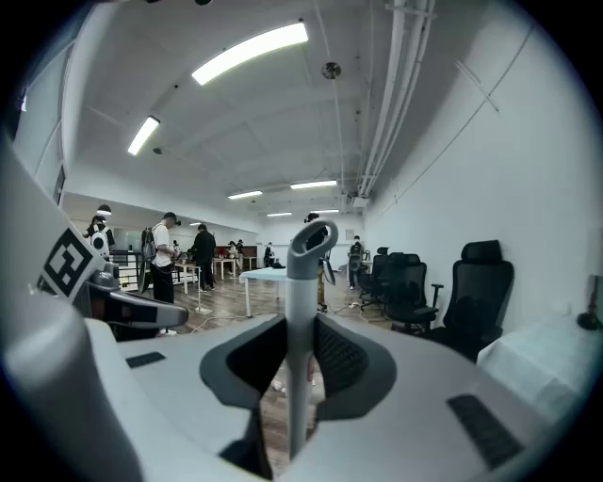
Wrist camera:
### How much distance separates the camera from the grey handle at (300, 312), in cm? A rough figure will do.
10cm

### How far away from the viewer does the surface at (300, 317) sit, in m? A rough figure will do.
0.10m

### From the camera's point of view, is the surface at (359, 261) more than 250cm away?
yes

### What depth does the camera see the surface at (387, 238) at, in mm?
3306mm

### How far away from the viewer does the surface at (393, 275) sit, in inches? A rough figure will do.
68in

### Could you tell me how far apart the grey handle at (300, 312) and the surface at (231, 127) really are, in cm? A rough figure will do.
369cm

